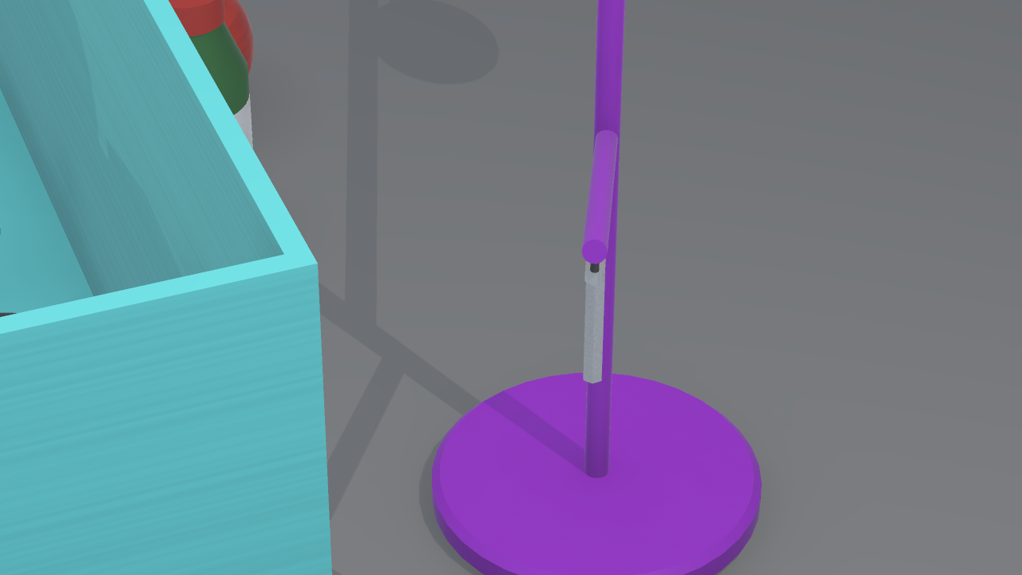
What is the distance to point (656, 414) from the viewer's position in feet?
3.406

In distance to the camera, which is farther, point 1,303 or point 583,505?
point 1,303

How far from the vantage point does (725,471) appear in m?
1.012

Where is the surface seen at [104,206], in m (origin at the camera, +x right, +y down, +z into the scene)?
(-0.156, -0.031, 1.042)

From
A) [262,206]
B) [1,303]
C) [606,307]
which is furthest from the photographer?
[1,303]

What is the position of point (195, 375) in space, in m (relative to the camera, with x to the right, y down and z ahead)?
(-0.090, 0.025, 0.773)

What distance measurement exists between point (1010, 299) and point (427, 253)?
0.243m

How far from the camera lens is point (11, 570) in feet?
2.588

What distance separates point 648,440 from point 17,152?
1.119ft

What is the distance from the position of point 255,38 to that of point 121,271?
10.70 inches

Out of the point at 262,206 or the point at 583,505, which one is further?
the point at 583,505

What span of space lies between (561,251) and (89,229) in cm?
19.9

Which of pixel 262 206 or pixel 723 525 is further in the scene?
pixel 723 525

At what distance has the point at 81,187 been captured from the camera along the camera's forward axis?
3.559ft

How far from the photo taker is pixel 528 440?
102.6cm

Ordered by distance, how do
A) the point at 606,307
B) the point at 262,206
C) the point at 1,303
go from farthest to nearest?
1. the point at 1,303
2. the point at 606,307
3. the point at 262,206

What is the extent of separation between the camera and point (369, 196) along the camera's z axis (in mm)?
1179

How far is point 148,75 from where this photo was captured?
90.1cm

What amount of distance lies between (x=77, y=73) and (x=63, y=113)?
2.19 inches

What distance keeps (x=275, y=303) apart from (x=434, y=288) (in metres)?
0.358

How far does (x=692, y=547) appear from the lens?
97.8cm

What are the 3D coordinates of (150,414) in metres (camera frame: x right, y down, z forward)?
(-0.103, 0.036, 0.775)

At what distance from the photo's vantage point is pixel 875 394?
3.514ft
